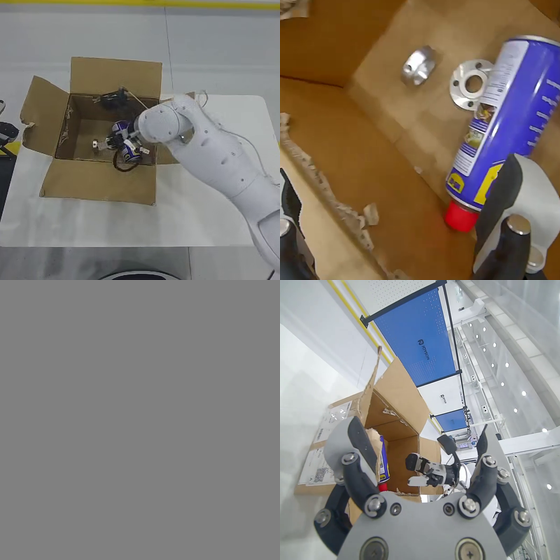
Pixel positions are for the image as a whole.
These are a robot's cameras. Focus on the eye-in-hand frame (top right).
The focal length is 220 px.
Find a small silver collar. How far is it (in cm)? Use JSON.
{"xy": [419, 64], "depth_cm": 25.3}
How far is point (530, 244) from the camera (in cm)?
7.2
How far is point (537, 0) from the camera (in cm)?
20.2
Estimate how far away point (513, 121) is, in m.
0.19
